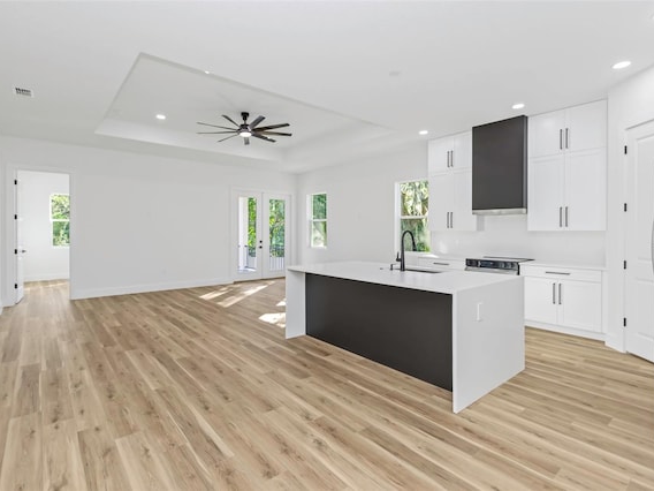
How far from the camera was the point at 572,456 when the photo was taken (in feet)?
6.70

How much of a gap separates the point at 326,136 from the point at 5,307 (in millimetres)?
6201

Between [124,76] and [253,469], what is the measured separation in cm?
375

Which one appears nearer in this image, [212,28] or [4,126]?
[212,28]

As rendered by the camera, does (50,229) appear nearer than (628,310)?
No

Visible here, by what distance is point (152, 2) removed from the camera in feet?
8.15

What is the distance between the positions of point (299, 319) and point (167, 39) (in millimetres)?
3044

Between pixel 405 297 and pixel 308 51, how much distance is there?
2.27 meters

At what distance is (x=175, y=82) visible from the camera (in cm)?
445

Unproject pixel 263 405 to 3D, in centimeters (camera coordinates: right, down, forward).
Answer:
(-46, 114, 266)

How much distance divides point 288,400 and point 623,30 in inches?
149

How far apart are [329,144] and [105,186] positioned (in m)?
4.32

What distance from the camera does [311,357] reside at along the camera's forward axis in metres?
3.64

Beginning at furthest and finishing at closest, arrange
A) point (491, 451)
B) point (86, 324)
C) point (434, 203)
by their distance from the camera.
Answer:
point (434, 203) > point (86, 324) > point (491, 451)

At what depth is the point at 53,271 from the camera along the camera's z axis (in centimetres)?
925

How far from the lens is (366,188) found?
7.88m

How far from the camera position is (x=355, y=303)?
3767mm

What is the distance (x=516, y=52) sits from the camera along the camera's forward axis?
3.19 m

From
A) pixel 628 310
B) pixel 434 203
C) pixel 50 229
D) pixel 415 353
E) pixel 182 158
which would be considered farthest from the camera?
pixel 50 229

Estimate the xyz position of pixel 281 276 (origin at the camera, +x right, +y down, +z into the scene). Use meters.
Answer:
(-1.20, 0.80, 9.74)

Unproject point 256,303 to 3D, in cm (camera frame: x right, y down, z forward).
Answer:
(-120, 98, 625)

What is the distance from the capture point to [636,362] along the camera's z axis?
350 cm

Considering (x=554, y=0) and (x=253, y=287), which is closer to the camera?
(x=554, y=0)
